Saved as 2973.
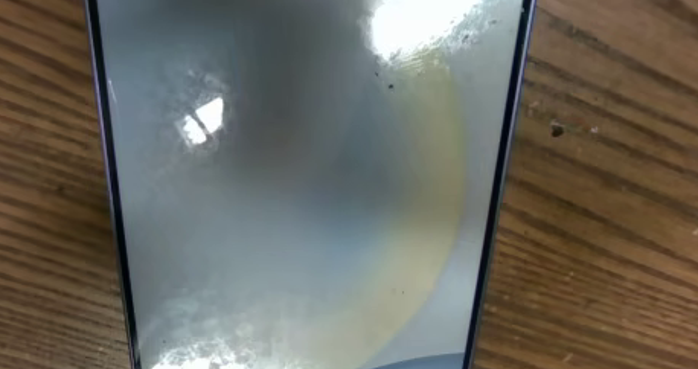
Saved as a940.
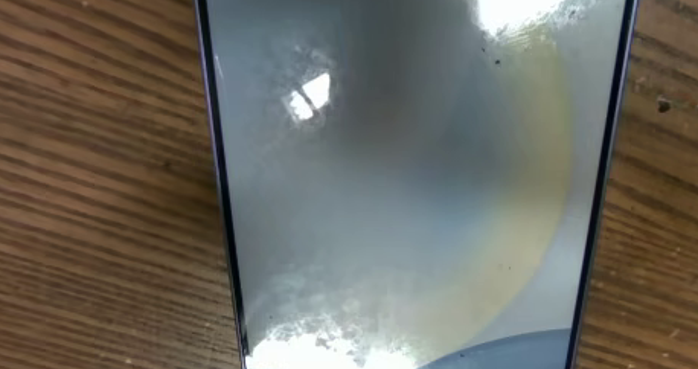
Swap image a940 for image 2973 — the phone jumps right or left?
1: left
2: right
1: left
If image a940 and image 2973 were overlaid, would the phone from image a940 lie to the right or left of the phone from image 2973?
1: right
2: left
1: right
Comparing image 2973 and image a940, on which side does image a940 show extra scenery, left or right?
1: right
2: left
2: left
